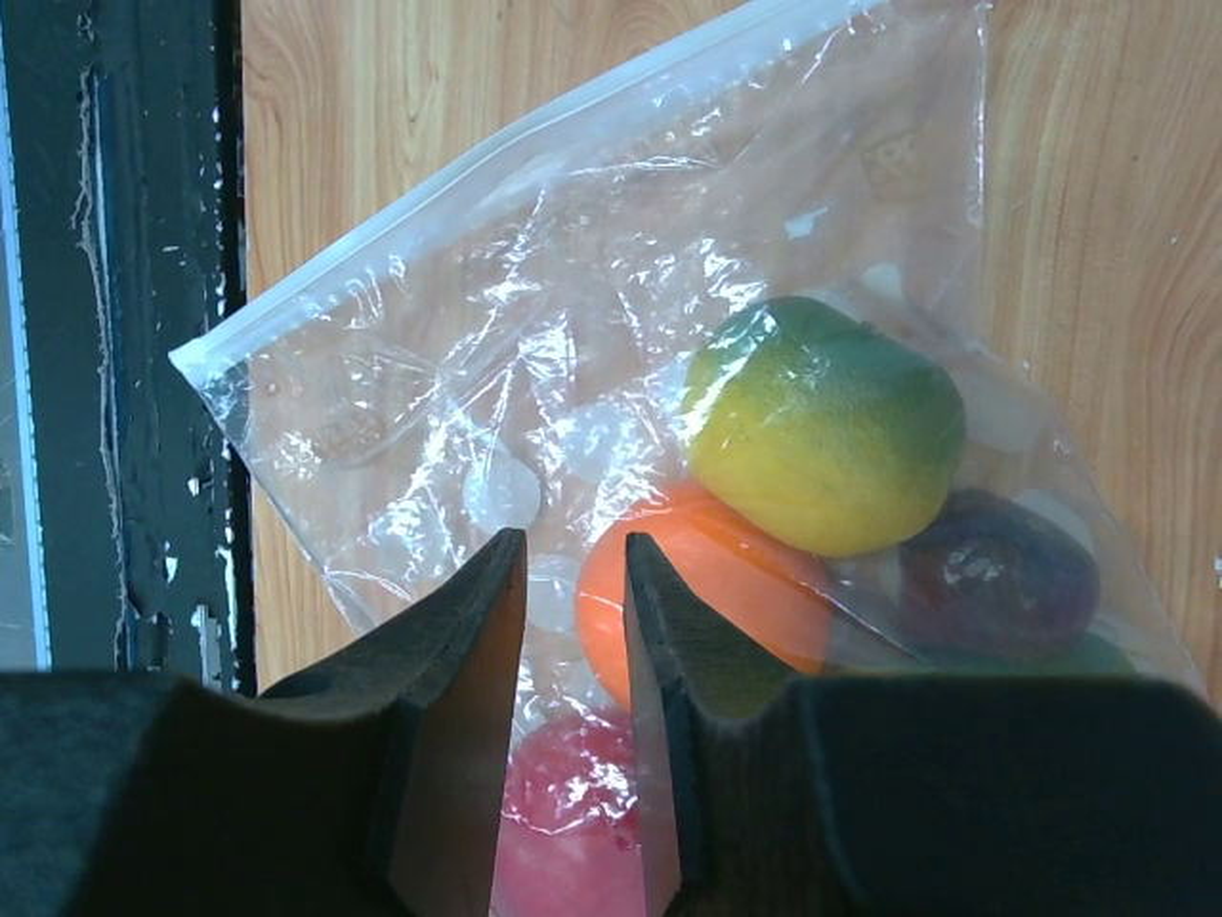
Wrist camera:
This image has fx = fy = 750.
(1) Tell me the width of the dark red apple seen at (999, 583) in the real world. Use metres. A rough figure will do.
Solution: 0.05 metres
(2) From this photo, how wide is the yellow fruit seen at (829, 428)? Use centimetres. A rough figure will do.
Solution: Maybe 7 centimetres.
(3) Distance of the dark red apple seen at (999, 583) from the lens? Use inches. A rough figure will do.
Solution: It's 8 inches away.
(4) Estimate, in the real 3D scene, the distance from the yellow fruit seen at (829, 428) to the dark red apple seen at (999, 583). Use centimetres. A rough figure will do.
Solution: Straight line: 7 centimetres.
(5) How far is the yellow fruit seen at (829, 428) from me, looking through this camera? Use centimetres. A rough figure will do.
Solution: Somewhere near 17 centimetres.
